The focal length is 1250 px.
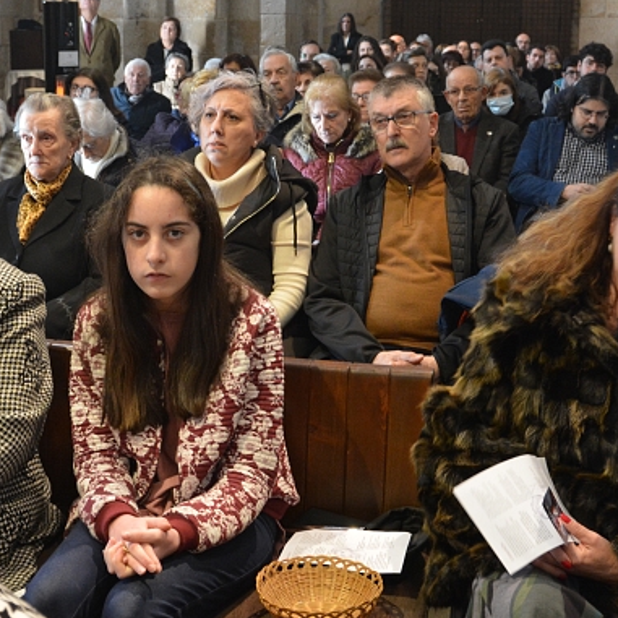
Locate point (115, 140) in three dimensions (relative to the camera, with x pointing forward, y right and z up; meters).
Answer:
(5.99, -0.93, 0.82)

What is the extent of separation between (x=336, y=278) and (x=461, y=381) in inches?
58.5

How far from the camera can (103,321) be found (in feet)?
10.0

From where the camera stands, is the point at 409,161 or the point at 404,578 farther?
the point at 409,161

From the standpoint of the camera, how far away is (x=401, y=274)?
435 cm

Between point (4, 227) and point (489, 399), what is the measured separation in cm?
231

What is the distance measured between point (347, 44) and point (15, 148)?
30.4 feet

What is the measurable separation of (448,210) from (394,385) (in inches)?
43.6

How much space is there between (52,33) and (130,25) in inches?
167

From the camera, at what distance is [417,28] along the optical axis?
66.6 feet

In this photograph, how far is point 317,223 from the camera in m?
5.58

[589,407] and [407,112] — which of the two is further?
[407,112]

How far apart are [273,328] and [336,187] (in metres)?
2.62

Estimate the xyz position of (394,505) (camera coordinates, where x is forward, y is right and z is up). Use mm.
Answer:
(3515, 240, -548)

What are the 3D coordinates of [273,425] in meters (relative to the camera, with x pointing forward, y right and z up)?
(3.07, -0.09, -0.29)

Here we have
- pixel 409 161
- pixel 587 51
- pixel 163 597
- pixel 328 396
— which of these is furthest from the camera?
pixel 587 51

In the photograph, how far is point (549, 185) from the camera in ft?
19.9

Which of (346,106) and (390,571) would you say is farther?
(346,106)

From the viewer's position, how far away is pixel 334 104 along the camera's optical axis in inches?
218

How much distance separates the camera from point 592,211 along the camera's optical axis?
3.02 m

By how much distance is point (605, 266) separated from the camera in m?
3.01

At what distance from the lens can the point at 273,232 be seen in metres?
4.42

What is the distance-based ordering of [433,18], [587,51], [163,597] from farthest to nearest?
1. [433,18]
2. [587,51]
3. [163,597]
